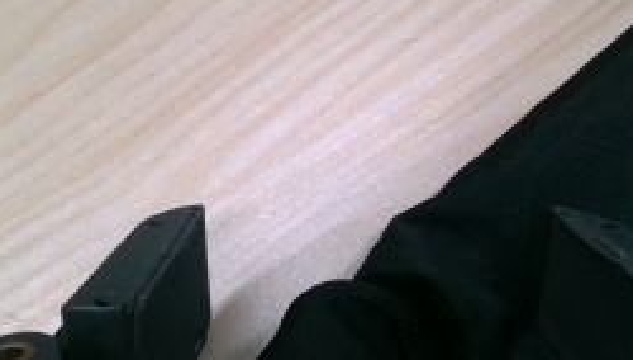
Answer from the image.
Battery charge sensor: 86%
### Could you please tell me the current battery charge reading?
86%

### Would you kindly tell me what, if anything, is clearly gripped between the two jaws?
Nothing is clearly gripped.

### How far is the spot at [168, 267] from where the picture was taken? (Unit: centimeters) Reply in plain English.
Estimated at 7.6 cm.

### What distance is there between the cloth near [360, 333] and the spot at [168, 267]? (Unit: centimeters) Reply in plain English.
3.3 cm

### Need the closer of the spot at [259, 252] and the spot at [84, 125] to the camera. Reply in plain English.
The spot at [259, 252] is in front.

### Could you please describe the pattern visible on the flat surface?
It has a pale, streaky grain running diagonally across it.

### How far off is the cloth near [360, 333] from whoever took this picture? (Unit: centimeters) Reply in plain English.
I'd estimate 8.8 cm.

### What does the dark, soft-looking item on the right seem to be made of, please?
Black fabric

